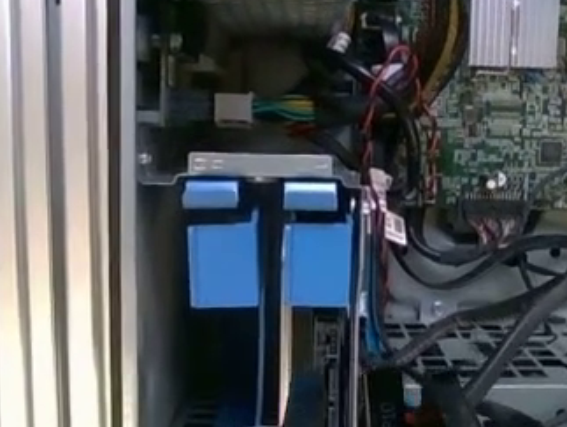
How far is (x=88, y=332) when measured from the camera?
1.251ft

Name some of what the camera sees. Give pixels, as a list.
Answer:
- disk [330, 364]
- black wire plug [383, 424]

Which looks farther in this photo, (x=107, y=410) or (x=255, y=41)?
(x=107, y=410)

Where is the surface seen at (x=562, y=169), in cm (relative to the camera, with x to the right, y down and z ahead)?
(13.9, -2.2, 33.8)

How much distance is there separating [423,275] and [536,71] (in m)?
0.118

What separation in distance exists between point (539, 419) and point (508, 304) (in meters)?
0.085

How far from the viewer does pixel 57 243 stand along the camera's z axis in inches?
14.77

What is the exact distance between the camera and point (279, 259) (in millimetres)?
228

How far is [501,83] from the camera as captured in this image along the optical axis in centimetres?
34.0

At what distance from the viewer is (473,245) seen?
13.96 inches

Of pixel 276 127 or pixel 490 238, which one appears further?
pixel 490 238

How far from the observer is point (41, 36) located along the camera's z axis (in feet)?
1.187

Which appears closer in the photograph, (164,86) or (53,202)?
(164,86)

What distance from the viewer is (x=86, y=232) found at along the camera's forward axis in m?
0.375

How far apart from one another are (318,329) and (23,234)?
0.213 metres

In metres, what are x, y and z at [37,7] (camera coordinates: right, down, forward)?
(-0.126, -0.106, 0.360)

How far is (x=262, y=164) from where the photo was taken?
0.214m

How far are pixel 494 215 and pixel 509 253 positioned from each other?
21 mm
